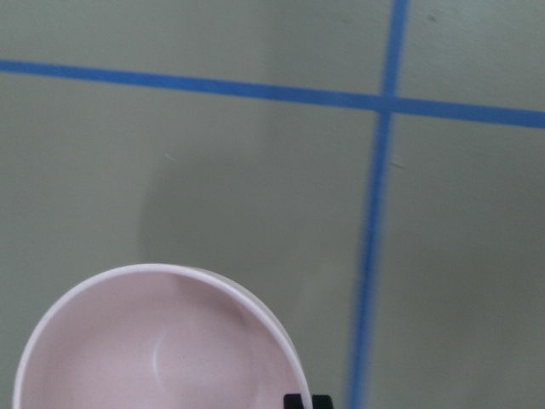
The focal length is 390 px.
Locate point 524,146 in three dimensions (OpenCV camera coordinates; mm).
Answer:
(151, -34, 235)

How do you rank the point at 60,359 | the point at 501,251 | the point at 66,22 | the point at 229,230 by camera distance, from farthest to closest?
the point at 66,22 > the point at 229,230 > the point at 501,251 > the point at 60,359

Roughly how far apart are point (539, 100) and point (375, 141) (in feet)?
0.32

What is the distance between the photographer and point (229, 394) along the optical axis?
0.678 feet

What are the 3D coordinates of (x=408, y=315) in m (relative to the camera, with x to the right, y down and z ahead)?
(0.086, 0.071, 0.248)

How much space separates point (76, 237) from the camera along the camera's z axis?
0.30 meters

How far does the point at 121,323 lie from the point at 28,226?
0.568ft

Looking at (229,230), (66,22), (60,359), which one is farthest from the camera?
(66,22)

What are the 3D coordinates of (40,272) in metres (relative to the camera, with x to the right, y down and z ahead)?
(-0.183, 0.054, 0.309)

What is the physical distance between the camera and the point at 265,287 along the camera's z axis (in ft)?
0.88

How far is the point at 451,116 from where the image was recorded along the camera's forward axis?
0.24 meters

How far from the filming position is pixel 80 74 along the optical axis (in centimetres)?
30.4

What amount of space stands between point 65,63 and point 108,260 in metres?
0.16

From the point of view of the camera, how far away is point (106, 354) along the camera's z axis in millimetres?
194

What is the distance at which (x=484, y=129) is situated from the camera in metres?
0.24

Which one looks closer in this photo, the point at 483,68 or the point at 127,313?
the point at 127,313

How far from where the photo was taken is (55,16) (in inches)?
12.19

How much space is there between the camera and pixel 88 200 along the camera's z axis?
0.986 feet

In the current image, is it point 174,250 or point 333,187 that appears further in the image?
point 174,250

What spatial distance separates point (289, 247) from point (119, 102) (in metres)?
0.17

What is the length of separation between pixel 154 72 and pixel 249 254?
5.97 inches

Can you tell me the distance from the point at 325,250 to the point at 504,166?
12.0 centimetres

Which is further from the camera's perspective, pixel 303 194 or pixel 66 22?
pixel 66 22
